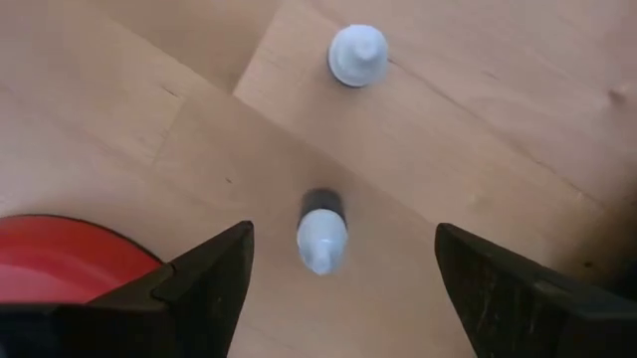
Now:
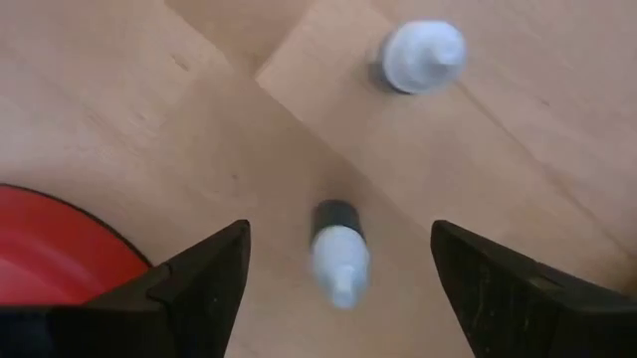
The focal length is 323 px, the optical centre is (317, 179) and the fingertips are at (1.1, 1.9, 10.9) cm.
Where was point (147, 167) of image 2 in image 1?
[153, 183]
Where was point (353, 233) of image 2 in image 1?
[332, 214]
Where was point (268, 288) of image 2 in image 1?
[272, 276]
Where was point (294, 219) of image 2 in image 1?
[286, 211]
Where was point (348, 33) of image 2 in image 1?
[304, 41]
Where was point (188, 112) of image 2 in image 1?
[182, 131]
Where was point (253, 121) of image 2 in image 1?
[238, 131]
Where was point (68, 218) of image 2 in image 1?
[90, 235]
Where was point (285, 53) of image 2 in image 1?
[254, 67]
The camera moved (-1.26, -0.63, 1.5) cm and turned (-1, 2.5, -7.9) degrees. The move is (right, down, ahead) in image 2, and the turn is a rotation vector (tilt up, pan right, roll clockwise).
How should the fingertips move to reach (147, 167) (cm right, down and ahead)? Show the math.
In image 1: (153, 183)
Lens distortion: small
Corrected for the turn = (153, 183) rotated by (1, -2.5, 7.9) degrees = (136, 153)
Disparity in y = 153 - 167 = -14 px
Pixels from centre = 153 - 179 = -26 px
Depth = (focal length · move down - pixels from centre · move ahead) / disparity = (323 · (-0.63) - (-26) · 1.5) / (-14) = (-203.49 - (-39)) / (-14) = -164.49 / (-14) = 11.7 cm
Right of the camera = (x - centre x) · depth / focal length = (147 - 317) · 11.7 / 323 = -6.2 cm
Down from the camera = (y - centre y) · depth / focal length = (167 - 179) · 11.7 / 323 = -0.4 cm
From the fingertips = (right, down, depth) - fingertips = (-6.2, -0.4, 11.7) - (1.1, 1.9, 10.9) = (-7.3, -2.3, 0.8) cm
Between the fingers? no
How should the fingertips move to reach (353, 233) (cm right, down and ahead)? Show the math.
In image 1: (332, 214)
Lens distortion: small
Corrected for the turn = (332, 214) rotated by (1, -2.5, 7.9) degrees = (313, 209)
Disparity in x = 313 - 353 = -40 px
Pixels from centre = 313 - 317 = -4 px
Depth = (focal length · move right - pixels from centre · move ahead) / disparity = (323 · (-1.26) - (-4) · 1.5) / (-40) = (-406.98 - (-6)) / (-40) = -400.98 / (-40) = 10.0 cm
Right of the camera = (x - centre x) · depth / focal length = (353 - 317) · 10.0 / 323 = 1.1 cm
Down from the camera = (y - centre y) · depth / focal length = (233 - 179) · 10.0 / 323 = 1.7 cm
From the fingertips = (right, down, depth) - fingertips = (1.1, 1.7, 10.0) - (1.1, 1.9, 10.9) = (0.0, -0.2, -0.9) cm
Between the fingers? yes
